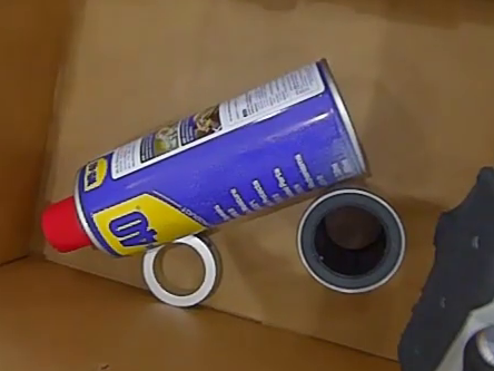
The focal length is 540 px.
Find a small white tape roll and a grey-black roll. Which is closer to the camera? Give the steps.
Small white tape roll: pixel (183, 272), depth ≈ 35.6 cm
Grey-black roll: pixel (348, 238), depth ≈ 28.3 cm
Compare the depths: 28.3 < 35.6
Answer: grey-black roll
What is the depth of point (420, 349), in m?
0.09
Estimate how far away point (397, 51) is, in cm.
30.9
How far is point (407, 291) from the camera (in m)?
0.32
